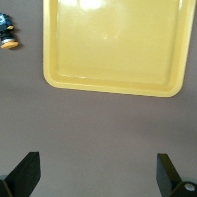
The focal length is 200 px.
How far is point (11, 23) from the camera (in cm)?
48.0
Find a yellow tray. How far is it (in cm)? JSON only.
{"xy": [114, 33], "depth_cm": 48.0}
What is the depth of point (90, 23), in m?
0.477
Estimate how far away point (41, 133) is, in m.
0.550
